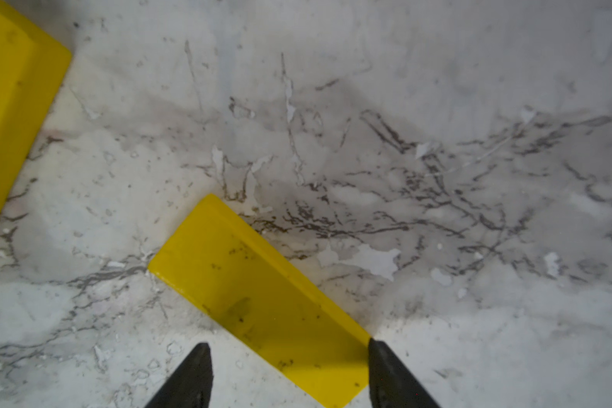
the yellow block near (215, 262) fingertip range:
43 mm
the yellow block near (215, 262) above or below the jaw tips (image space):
above
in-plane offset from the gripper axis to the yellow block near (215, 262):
left: 23 mm, up: 36 mm
